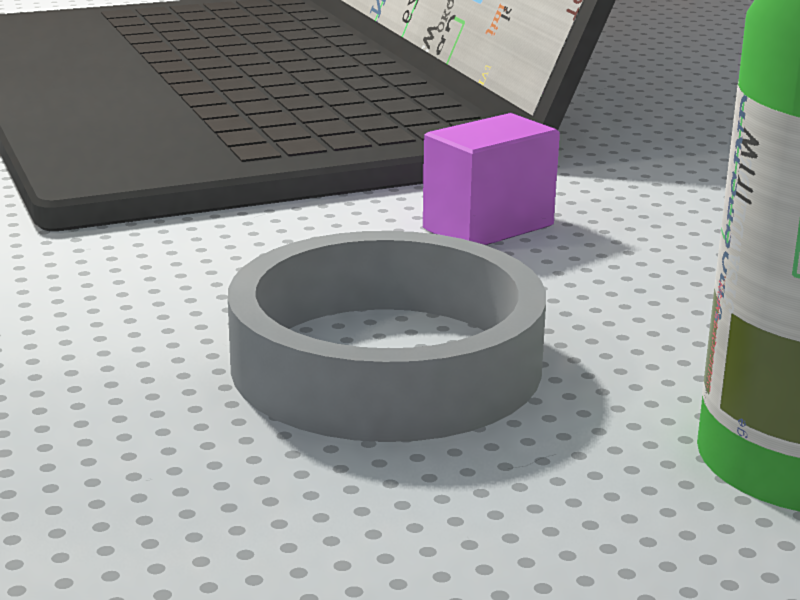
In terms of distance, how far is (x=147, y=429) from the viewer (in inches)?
15.06

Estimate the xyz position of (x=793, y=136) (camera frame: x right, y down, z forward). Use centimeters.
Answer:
(8.8, -3.7, 31.8)

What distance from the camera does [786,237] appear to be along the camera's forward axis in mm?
326

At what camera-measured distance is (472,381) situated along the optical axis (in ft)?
1.238

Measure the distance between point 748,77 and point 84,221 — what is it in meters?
0.268

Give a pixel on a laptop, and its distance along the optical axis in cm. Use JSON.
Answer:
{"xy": [264, 96], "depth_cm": 62.4}

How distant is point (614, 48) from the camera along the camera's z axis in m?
0.760

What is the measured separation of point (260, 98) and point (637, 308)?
9.16 inches

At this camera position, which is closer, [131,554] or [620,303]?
[131,554]

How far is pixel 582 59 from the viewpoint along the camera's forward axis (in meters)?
0.566

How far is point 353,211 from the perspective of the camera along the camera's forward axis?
53.3 centimetres

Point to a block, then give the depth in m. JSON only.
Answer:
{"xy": [490, 179], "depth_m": 0.493}

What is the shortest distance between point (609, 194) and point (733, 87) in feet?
0.570

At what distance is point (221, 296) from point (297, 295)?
35mm

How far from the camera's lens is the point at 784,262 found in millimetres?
329

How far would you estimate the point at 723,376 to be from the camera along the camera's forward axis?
0.355 metres

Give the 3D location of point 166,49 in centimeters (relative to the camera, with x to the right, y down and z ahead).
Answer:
(-11.5, -12.3, 69.5)

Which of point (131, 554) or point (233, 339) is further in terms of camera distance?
point (233, 339)

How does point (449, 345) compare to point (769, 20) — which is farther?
point (449, 345)
